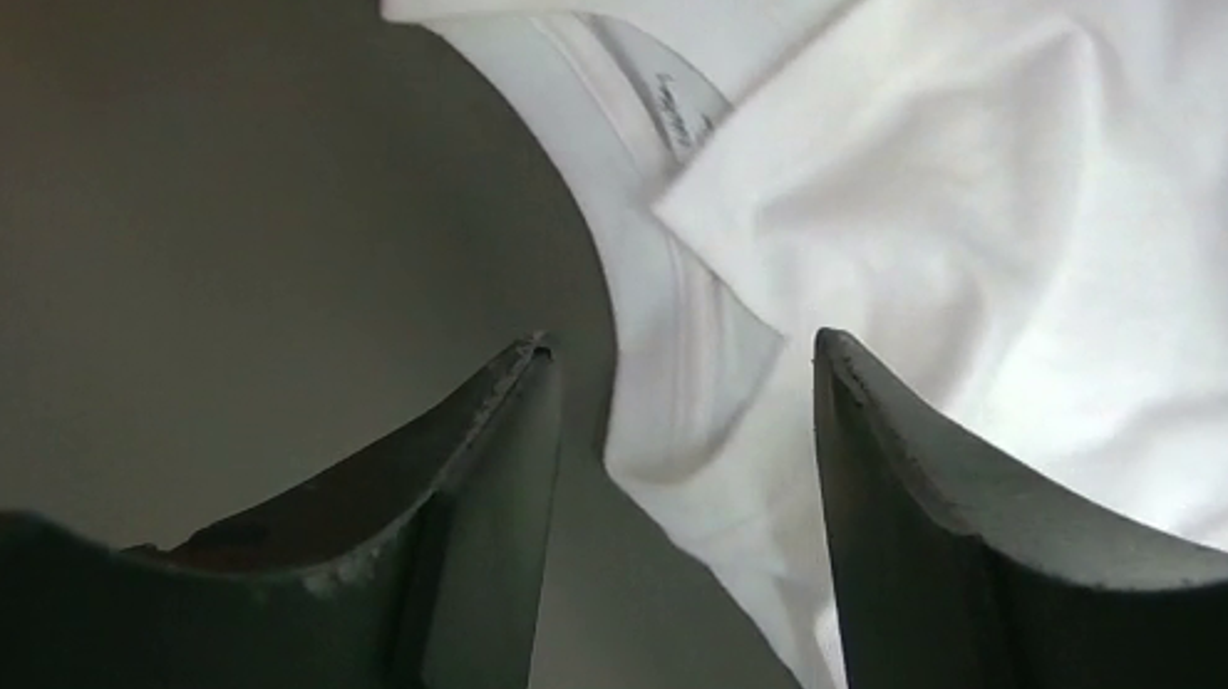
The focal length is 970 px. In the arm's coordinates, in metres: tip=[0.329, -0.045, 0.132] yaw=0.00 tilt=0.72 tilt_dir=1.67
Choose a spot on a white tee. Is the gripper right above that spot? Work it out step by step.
White tee: at (1162, 206)
Going straight down, the gripper lands at: (726, 240)
Offset right in the image ≈ 0.111 m
Offset up in the image ≈ 0.009 m
Image right, in the arm's axes = (cos(yaw), sin(yaw)) = (cos(0.00), sin(0.00)) = (1.000, 0.000)
Image up, in the arm's axes = (-sin(yaw), cos(yaw)) = (0.000, 1.000)
Move = offset right * image right + offset up * image up = 0.111 * (1.000, 0.000) + 0.009 * (0.000, 1.000) = (0.111, 0.009) m
Goal = tip + move = (0.329, -0.045) + (0.111, 0.009) = (0.440, -0.036) m
Distance to move = sqrt(0.111^2 + 0.009^2) = 0.111 m
Lined up (within 0.02 m)? 0.111 >= 0.02, so no
